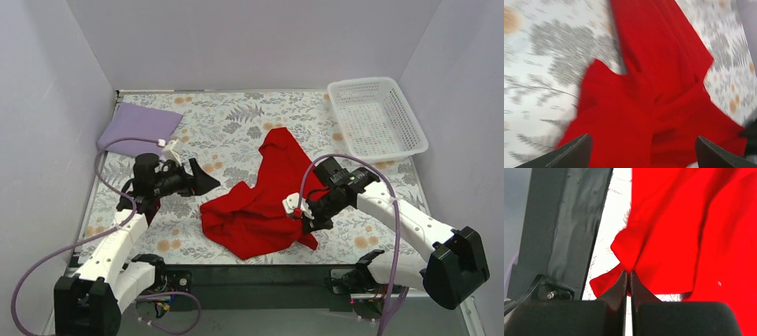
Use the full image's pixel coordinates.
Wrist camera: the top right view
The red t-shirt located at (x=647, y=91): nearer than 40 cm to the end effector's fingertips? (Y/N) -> Y
